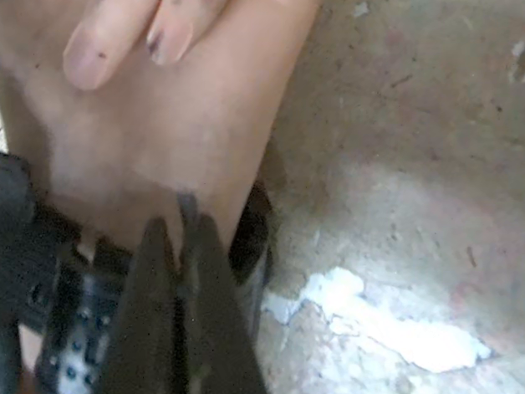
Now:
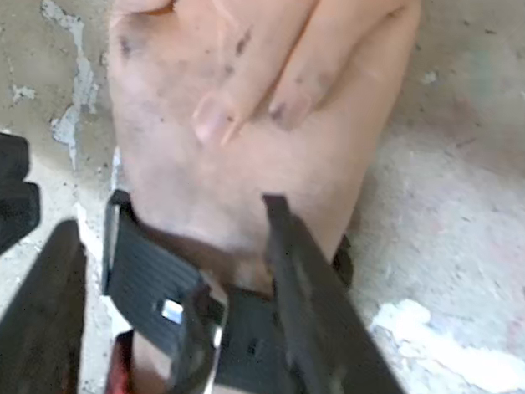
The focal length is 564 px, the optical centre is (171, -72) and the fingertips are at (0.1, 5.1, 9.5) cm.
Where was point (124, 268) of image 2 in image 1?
out of view
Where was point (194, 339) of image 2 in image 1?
[59, 326]
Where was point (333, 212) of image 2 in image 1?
[231, 163]
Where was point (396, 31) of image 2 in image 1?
out of view
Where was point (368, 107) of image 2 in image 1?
[271, 37]
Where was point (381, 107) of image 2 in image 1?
[290, 38]
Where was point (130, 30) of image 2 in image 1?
out of view
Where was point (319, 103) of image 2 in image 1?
[206, 30]
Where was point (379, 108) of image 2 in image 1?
[287, 39]
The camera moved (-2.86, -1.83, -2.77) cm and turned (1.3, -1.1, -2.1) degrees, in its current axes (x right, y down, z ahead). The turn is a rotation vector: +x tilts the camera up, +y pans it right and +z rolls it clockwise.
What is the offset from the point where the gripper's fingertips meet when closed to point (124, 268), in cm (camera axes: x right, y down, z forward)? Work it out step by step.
Same point in image 1: out of view, so can't triangulate
Estimated depth: about 15.9 cm
Right of the camera: about -1.4 cm
Down from the camera: about 8.9 cm
Offset = (right, down, depth) - fingertips = (-1.4, 8.9, 15.9) - (0.1, 5.1, 9.5) = (-1.5, 3.8, 6.4) cm
Would closing now pinch that exact spot? no
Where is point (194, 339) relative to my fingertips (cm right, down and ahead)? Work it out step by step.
Same point in image 1: (59, 326)
Lens distortion: small
Corrected for the turn = (59, 326) rotated by (-1.3, 1.1, 2.1) degrees = (54, 340)
Parallax in x = 54 - 194 = -140 px
Pixels from centre = 54 - 171 = -117 px
Depth = (focal length * move right - pixels from centre * move ahead) / parallax = (564 * (-2.86) - (-117) * (-2.77)) / (-140) = (-1613.04 - 324.09) / (-140) = -1937.13 / (-140) = 13.8 cm
Right of the camera: about 0.6 cm
Down from the camera: about 9.4 cm
Offset = (right, down, depth) - fingertips = (0.6, 9.4, 13.8) - (0.1, 5.1, 9.5) = (0.5, 4.3, 4.3) cm
Would closing now pinch that exact spot? no
